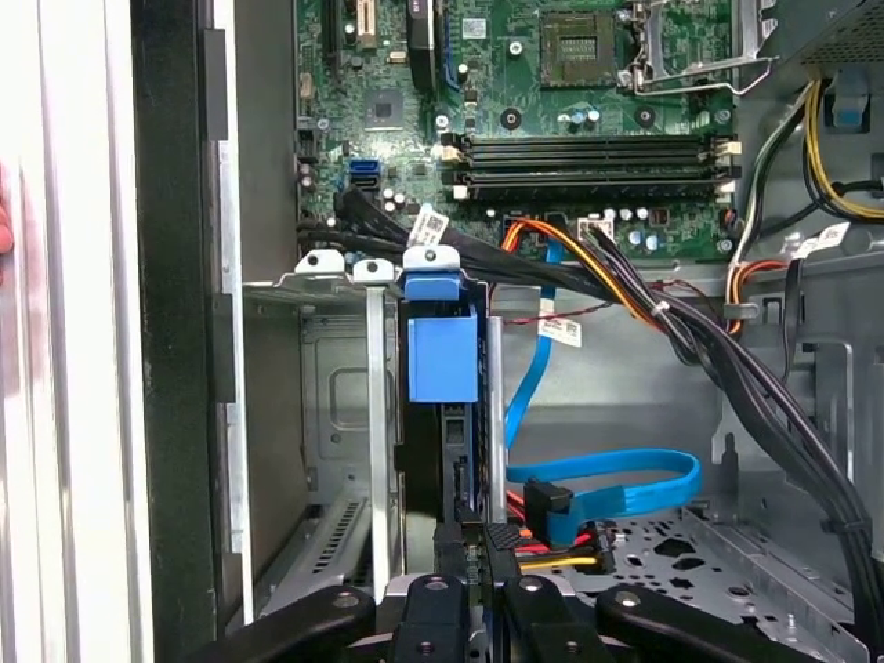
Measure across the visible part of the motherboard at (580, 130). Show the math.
Physical span ≈ 24.4 cm
Endpoints: (297, 130), (734, 130)
Span in pixels = 734 − 297 = 437 px
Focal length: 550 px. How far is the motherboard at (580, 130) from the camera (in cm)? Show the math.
Depth = focal length × physical span ÷ span in pixels = 550 × 24.4 ÷ 437 = 30.7 cm
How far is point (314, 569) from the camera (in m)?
0.220
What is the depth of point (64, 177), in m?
0.330
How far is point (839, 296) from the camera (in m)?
0.228
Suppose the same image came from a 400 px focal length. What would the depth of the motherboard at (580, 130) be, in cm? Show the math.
Depth = focal length × physical span ÷ span in pixels = 400 × 24.4 ÷ 437 = 22.3 cm
